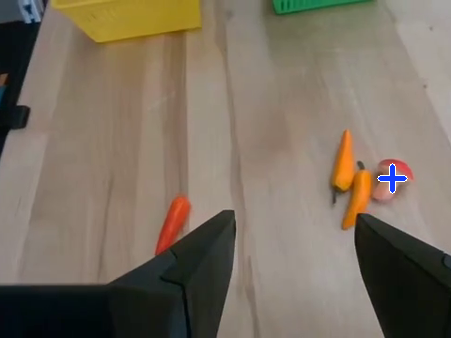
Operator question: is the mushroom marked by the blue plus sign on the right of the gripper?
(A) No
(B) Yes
B
